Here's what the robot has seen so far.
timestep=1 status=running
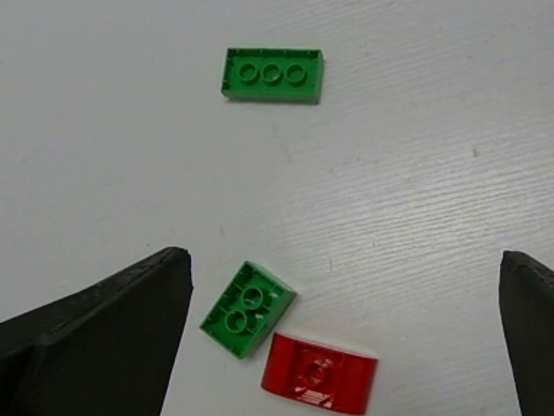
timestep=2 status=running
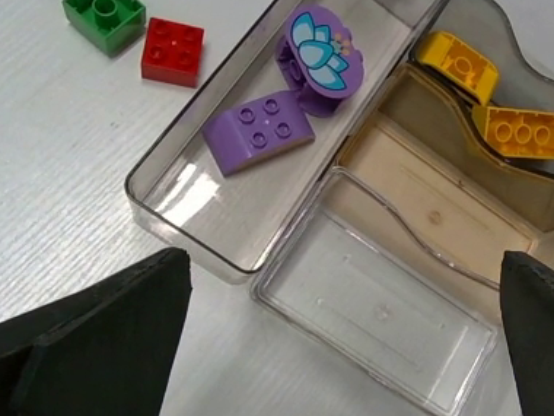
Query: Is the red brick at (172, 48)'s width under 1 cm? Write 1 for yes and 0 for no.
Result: 0
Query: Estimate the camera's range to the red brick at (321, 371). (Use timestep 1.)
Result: About 32.4 cm
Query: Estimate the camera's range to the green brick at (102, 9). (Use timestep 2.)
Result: About 33.1 cm
